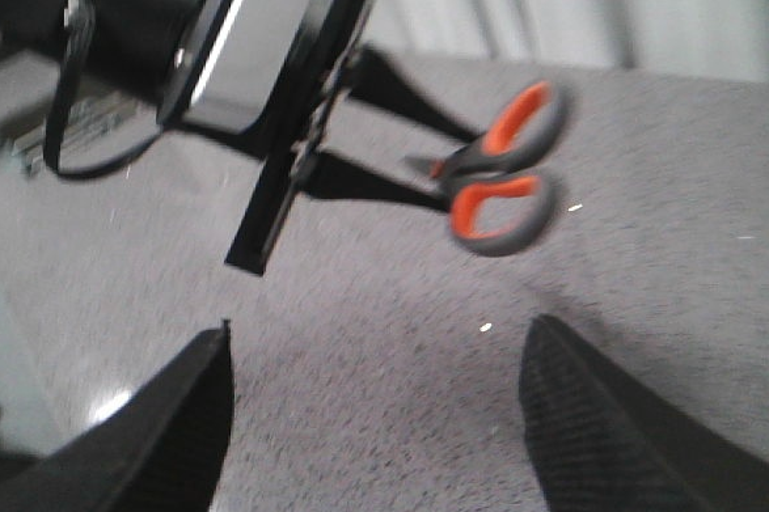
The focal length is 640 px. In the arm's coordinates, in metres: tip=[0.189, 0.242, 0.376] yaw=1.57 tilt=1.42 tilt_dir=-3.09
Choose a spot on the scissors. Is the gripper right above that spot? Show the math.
Scissors: at (498, 169)
Going straight down, the gripper lands: below the picture
Error right in the picture ≈ 0.036 m
Error up in the picture ≈ 0.169 m
Picture right, in the arm's axes = (cos(yaw), sin(yaw)) = (cos(1.57), sin(1.57)) = (0.001, 1.000)
Picture up, in the arm's axes = (-sin(yaw), cos(yaw)) = (-1.000, 0.001)
Move = error right · picture right + error up · picture up = 0.036 · (0.001, 1.000) + 0.169 · (-1.000, 0.001) = (-0.169, 0.036) m
Target = tip + move = (0.189, 0.242) + (-0.169, 0.036) = (0.020, 0.278) m
Length of the move = √((-0.169)² + 0.036²) = 0.173 m
Lined up (within 0.02 m)? 0.173 ≥ 0.02, so no
